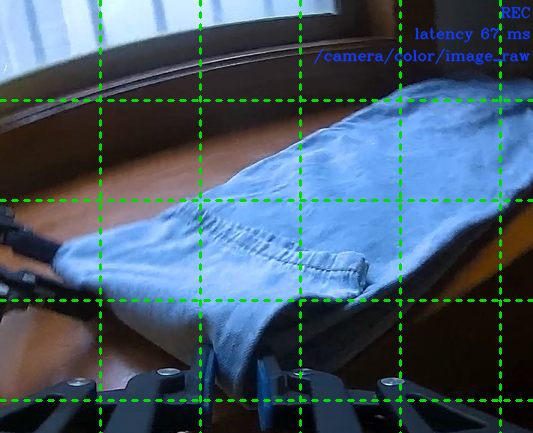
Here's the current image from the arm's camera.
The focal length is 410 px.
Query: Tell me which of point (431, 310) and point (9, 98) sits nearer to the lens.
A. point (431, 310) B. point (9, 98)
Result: A.
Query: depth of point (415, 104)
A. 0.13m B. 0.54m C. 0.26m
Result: B.
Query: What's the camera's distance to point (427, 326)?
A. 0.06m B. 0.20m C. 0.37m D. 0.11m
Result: B.
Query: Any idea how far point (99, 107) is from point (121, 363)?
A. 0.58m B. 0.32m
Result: B.
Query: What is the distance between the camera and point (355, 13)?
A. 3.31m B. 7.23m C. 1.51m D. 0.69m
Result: D.
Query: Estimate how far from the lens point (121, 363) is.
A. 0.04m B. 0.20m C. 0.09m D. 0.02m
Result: B.
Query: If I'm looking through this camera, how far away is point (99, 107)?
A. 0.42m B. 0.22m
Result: A.
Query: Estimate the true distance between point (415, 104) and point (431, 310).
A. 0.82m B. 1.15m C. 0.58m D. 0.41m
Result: D.
